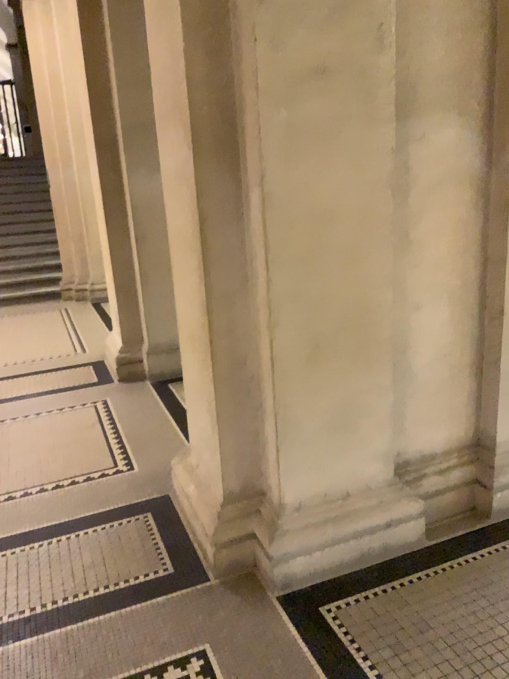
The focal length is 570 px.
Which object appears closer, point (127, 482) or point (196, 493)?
point (196, 493)

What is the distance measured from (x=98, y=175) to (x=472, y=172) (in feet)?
10.0

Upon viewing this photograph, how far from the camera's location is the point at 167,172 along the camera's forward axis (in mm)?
2143

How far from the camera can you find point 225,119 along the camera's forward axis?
2002 mm

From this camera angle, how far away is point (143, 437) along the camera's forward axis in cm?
357

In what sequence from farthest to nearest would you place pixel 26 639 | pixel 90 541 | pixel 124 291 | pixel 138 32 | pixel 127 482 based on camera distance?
1. pixel 124 291
2. pixel 138 32
3. pixel 127 482
4. pixel 90 541
5. pixel 26 639

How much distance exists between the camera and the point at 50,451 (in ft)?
11.4

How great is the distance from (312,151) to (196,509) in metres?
1.62

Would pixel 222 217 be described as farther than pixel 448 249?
No

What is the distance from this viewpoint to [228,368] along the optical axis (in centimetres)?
220

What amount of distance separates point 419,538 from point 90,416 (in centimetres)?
239

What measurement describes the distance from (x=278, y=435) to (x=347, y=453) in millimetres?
310

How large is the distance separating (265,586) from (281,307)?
109 centimetres

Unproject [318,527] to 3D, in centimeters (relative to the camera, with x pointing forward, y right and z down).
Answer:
(224, 26, 77)

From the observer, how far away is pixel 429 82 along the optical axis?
2.15 metres

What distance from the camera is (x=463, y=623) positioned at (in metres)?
1.98

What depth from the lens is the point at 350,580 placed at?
2219 millimetres

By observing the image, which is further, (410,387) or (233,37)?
(410,387)

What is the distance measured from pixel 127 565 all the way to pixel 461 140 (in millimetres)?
2213

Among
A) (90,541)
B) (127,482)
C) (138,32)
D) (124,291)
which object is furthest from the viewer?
(124,291)

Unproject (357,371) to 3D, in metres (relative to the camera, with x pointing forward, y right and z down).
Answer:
(2.23, 0.41, 0.15)

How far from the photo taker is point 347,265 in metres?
2.09

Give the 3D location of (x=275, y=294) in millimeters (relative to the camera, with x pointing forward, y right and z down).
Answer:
(2053, 81, -136)
